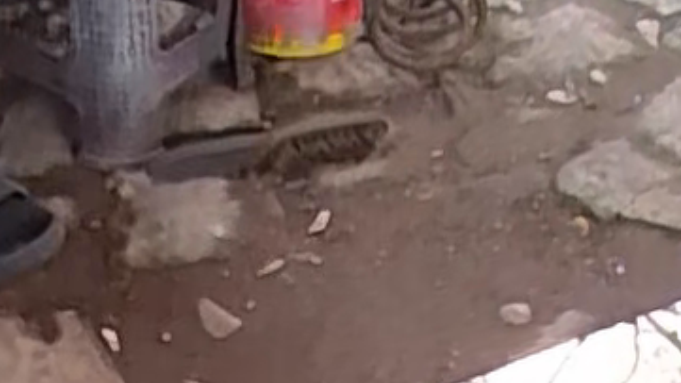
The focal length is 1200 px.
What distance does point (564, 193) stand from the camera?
43.84 inches

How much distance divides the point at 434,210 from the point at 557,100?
0.695ft

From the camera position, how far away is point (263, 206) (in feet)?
3.650

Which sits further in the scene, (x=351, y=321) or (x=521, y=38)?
(x=521, y=38)

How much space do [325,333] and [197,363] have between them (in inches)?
4.23

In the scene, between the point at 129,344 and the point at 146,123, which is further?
the point at 146,123

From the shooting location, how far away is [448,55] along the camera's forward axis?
128.0 centimetres

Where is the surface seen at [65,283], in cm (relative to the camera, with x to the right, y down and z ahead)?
(-23.4, 7.9, 103.1)

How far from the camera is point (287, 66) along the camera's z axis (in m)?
1.303

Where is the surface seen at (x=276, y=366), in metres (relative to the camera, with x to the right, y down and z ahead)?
(-0.052, 0.142, 0.973)

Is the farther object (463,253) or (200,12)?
(200,12)

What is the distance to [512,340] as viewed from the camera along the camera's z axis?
989 mm

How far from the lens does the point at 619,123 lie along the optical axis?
121.6 cm

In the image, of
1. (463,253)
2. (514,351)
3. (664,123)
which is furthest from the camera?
(664,123)

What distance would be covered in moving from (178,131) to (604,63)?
1.582 ft

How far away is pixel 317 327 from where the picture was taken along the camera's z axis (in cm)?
100.0

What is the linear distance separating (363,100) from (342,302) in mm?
271

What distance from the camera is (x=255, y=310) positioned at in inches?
40.76

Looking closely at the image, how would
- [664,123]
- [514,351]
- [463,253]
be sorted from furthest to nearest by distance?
[664,123], [463,253], [514,351]

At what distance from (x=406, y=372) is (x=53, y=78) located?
0.445m

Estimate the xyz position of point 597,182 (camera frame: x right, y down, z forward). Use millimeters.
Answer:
(240, -9, 1112)

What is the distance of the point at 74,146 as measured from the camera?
3.927 feet

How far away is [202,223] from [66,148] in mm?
183
